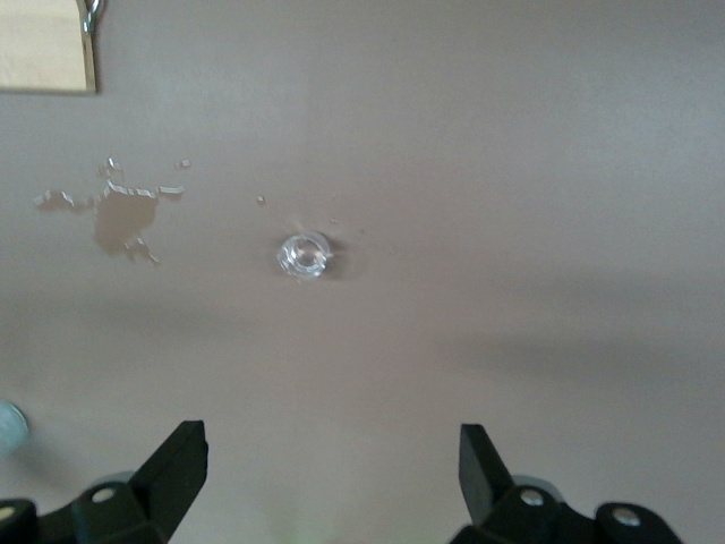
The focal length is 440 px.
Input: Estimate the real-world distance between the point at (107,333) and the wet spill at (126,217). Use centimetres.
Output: 16.2
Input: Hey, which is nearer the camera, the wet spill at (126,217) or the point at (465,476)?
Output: point at (465,476)
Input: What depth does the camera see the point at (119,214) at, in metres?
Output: 0.537
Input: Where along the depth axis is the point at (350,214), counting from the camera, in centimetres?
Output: 51.2
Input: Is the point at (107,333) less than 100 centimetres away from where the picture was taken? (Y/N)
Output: Y.
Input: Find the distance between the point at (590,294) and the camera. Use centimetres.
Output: 51.0
